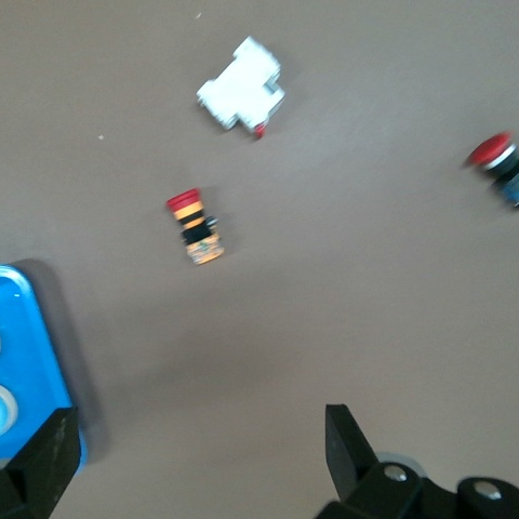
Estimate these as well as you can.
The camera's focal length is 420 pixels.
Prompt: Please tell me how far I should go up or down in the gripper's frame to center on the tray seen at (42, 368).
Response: Down: 110 mm

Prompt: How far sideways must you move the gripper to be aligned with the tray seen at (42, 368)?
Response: Left: 214 mm

